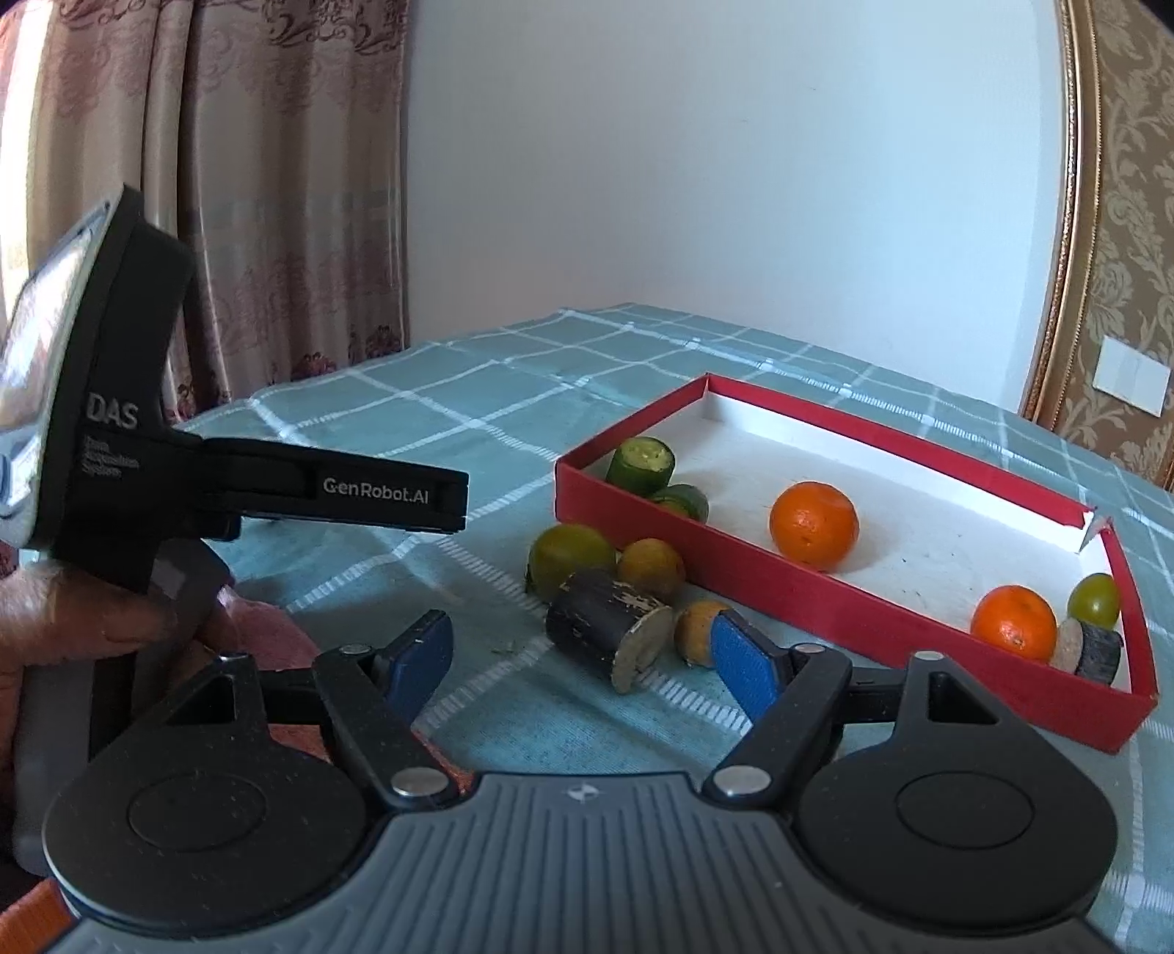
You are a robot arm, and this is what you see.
the dark cut cylinder located at 601,621 breadth (cm): 4.3
camera-nearest of the red box located at 931,492 and the dark cut cylinder located at 601,621: dark cut cylinder
camera range to the green fruit located at 569,548 (cm): 21.6
